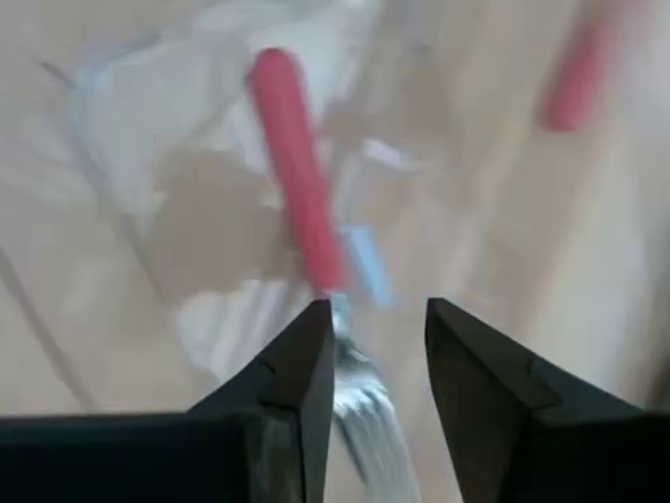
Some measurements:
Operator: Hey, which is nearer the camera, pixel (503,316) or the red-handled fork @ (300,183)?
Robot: the red-handled fork @ (300,183)
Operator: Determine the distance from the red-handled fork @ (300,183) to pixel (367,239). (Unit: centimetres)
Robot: 4.3 cm
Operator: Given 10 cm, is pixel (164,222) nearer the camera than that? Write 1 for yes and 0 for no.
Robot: 0
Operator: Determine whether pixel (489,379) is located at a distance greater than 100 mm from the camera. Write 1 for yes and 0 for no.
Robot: 0
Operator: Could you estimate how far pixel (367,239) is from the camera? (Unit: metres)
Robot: 0.207 m
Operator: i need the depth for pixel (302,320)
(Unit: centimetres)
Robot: 9.1 cm
